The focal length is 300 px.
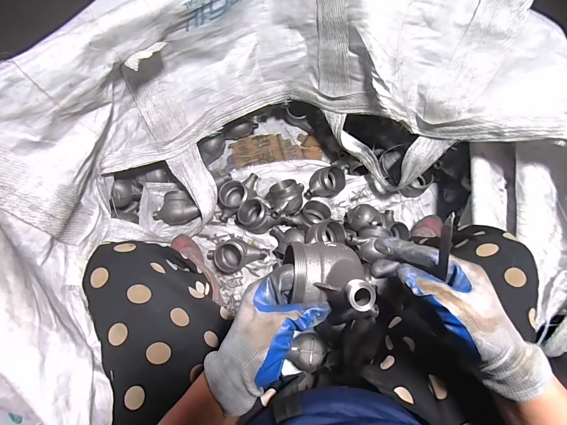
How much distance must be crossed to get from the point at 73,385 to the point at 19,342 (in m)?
0.106

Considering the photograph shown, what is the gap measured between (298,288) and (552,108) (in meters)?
0.642

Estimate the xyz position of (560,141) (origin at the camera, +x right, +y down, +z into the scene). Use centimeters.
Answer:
(50.1, -12.8, 53.8)

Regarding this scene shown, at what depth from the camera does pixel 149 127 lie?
770 mm

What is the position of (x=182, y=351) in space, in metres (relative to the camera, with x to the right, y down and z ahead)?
(-0.128, 0.174, 0.375)

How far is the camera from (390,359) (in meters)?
0.435

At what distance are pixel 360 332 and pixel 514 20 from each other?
2.363ft

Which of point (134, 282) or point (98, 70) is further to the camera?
point (98, 70)

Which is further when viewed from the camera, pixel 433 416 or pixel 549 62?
pixel 549 62

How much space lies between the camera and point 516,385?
0.842 feet

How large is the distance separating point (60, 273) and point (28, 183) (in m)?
0.204

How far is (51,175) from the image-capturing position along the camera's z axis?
621 mm

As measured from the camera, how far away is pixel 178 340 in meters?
0.376

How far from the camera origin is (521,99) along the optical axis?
1.950ft

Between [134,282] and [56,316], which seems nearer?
[134,282]

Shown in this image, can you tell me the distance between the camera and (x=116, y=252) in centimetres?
39.1

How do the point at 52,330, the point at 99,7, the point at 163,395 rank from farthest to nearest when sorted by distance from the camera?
the point at 99,7, the point at 52,330, the point at 163,395

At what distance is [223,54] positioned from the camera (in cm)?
78.3

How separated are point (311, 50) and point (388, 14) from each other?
0.215 metres

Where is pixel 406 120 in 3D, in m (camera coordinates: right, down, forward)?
(0.293, -0.220, 0.709)

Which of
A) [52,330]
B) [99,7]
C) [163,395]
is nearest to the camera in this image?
[163,395]

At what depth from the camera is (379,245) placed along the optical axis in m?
0.333

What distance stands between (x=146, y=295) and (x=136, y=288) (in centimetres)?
1.6
